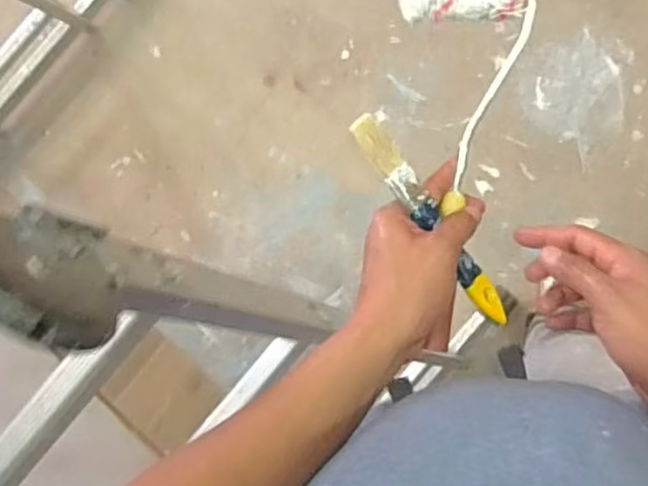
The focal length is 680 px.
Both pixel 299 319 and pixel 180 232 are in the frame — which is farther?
pixel 180 232

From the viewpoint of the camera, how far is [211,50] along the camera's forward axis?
159.1cm

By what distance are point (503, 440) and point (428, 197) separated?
7.66 inches

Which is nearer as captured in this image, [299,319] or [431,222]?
[431,222]

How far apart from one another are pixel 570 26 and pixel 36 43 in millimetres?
1183

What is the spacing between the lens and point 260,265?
1.55 m

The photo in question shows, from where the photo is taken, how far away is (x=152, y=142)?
1.63m

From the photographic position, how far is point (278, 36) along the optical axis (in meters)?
1.56

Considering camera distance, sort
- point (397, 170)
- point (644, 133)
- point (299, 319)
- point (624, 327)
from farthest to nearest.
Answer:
point (644, 133) → point (299, 319) → point (397, 170) → point (624, 327)

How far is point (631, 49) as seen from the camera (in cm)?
138.2

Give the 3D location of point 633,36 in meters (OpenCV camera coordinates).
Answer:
(0.658, -0.439, 1.389)

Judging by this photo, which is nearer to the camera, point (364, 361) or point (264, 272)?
point (364, 361)

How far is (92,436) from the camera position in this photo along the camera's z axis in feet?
4.97

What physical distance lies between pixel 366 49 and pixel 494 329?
2.206 feet

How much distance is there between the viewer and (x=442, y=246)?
1.512 ft

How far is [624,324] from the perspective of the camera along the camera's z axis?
1.334 ft

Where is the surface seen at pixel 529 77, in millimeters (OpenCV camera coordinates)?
(440, -351, 1412)

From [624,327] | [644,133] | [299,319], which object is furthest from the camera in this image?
[644,133]

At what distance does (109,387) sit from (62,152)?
56.6 centimetres

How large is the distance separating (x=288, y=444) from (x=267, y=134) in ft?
3.90

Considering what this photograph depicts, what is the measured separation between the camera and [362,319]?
17.94 inches

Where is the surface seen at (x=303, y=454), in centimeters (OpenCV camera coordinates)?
(-1.2, 13.1, 42.7)

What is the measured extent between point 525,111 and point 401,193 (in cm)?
103.3
